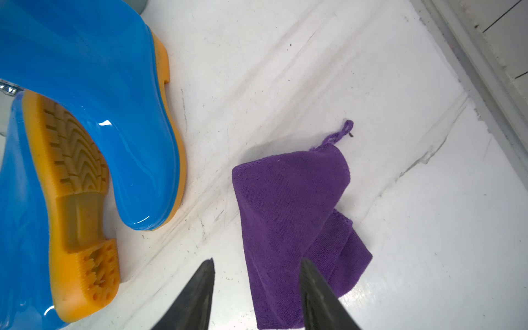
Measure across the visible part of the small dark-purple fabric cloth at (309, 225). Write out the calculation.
Real size ≈ 10.3 cm
Edges: (242, 237), (349, 219)
Apparent size = √((349 - 242)² + (237 - 219)²) = 109 px
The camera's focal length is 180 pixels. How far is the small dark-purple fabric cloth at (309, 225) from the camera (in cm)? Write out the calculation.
Depth = focal length × real size / apparent size = 180 × 10.3 / 109 = 17.0 cm
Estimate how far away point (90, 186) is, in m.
0.213
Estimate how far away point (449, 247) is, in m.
0.161
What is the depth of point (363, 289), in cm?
17.2
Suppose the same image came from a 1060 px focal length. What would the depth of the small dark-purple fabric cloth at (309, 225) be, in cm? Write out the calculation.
Depth = focal length × real size / apparent size = 1060 × 10.3 / 109 = 100.2 cm
